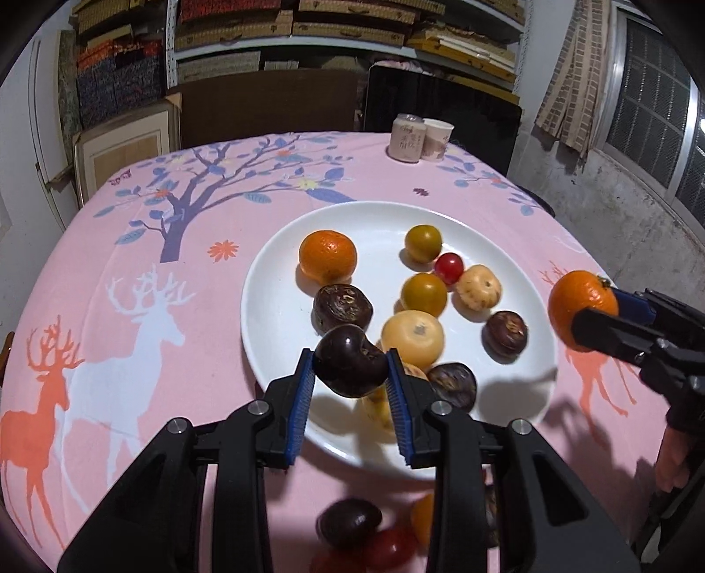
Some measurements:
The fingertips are 57 mm off the tabletop.
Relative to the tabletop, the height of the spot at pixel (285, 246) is 29 mm.
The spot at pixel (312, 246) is 46 mm above the tabletop.
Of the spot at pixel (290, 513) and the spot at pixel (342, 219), the spot at pixel (290, 513) is lower.
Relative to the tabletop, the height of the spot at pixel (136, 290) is 0 mm.
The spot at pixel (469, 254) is 17 mm above the tabletop.
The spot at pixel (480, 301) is 28 mm above the tabletop.
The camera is 177 mm above the tabletop.
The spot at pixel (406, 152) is 18 mm above the tabletop.
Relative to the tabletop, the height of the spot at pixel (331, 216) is 30 mm.
